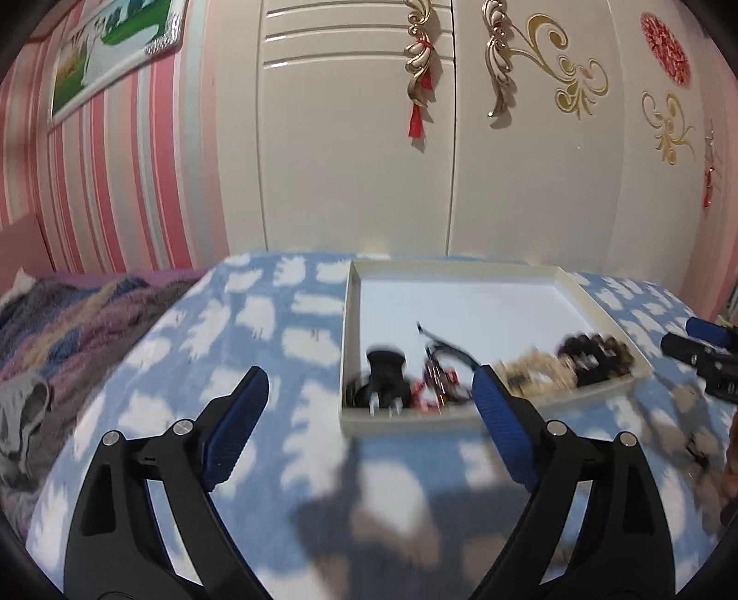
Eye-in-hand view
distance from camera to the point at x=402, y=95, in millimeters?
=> Roughly 351 millimeters
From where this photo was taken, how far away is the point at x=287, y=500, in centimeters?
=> Roughly 14.1 centimeters
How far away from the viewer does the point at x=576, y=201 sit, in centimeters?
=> Roughly 41.0 centimeters
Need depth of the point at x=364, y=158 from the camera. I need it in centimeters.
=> Roughly 40.5 centimeters
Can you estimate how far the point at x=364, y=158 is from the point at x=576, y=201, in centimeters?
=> Roughly 39.9 centimeters
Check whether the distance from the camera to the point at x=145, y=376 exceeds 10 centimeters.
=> Yes
